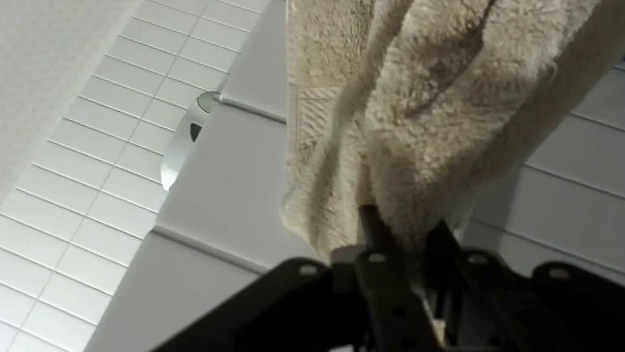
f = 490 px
Between pixel column 46, row 46 and pixel column 256, row 149, the nearer to the camera turns out to be pixel column 256, row 149.
From the camera's viewpoint, the closer of pixel column 94, row 104 and pixel column 181, row 249 is pixel column 181, row 249.
The estimated depth of pixel column 376, row 174 from the camera is 14.8 centimetres.
Pixel column 471, row 281 appears at a camera distance of 11.6 centimetres.
Pixel column 478, row 182 lies at roughly 14.8 centimetres from the camera.
